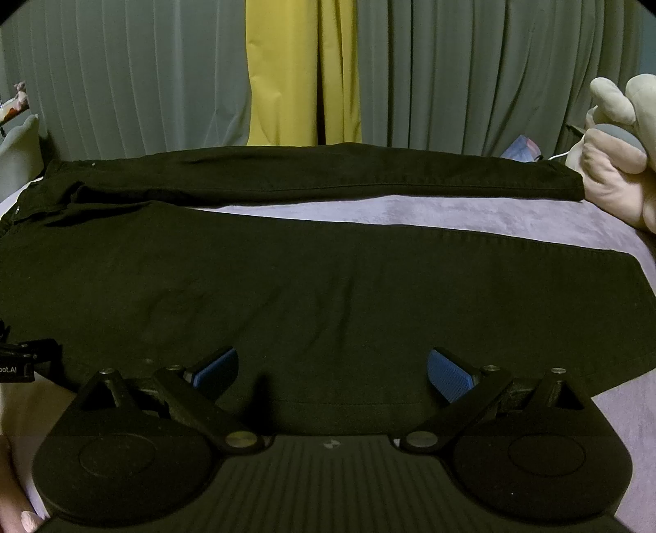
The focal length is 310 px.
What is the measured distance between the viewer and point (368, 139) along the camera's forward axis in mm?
1033

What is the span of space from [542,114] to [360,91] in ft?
2.388

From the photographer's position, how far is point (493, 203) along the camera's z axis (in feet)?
1.088

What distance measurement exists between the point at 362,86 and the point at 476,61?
1.400 ft

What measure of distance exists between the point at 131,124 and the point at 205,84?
1.554 feet

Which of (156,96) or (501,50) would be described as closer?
(501,50)

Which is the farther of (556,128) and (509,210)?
(556,128)

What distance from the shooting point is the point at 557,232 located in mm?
292

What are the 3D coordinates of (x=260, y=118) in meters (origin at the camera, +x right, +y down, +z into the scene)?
(-0.244, -0.549, 0.910)

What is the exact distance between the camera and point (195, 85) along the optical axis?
877mm

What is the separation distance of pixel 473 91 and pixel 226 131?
912 mm

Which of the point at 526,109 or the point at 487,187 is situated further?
the point at 526,109

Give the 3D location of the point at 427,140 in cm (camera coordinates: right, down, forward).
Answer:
(35.4, -52.4, 101.9)

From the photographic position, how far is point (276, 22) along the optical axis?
687mm

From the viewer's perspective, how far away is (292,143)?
0.956m

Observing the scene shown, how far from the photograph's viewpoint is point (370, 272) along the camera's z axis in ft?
0.745

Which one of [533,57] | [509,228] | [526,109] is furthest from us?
[526,109]

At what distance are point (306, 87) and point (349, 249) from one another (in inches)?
33.49

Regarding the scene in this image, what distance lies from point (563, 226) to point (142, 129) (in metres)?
1.487

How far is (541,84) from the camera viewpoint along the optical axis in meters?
0.765

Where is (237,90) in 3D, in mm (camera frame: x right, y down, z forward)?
(-325, -650, 863)

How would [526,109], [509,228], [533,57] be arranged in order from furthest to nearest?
[526,109], [533,57], [509,228]

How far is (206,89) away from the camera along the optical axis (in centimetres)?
88.4
